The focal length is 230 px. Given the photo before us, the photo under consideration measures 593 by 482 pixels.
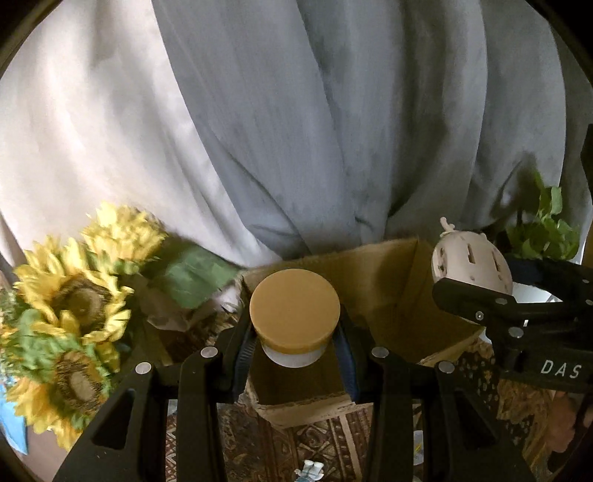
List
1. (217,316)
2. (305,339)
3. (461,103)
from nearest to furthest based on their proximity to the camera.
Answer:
(305,339)
(461,103)
(217,316)

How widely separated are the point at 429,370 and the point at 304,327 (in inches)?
2.04

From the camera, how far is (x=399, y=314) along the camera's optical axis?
327 mm

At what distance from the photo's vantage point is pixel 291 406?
0.129 m

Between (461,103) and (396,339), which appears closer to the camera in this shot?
(461,103)

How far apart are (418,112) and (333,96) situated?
10.9 centimetres

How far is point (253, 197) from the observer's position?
0.297 meters

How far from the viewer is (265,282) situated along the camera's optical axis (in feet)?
0.320

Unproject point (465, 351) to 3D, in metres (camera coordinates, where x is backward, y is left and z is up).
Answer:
(-0.260, -0.275, -0.159)

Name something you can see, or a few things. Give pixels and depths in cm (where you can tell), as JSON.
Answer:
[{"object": "box stand sunflowers", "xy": [74, 296]}, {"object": "jar", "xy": [295, 314], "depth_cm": 8.8}, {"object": "cardboard box", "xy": [374, 282], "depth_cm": 28.9}]

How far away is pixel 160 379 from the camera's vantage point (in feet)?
0.201

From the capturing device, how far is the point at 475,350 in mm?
255

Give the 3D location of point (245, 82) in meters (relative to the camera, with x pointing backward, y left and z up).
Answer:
(-0.139, 0.038, 0.133)

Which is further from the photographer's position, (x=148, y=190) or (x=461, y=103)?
(x=148, y=190)

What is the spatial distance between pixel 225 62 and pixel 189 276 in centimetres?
20.5

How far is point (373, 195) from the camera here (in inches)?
9.74

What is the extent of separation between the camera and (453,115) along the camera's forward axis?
0.141 m

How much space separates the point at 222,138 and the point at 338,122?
0.121 m
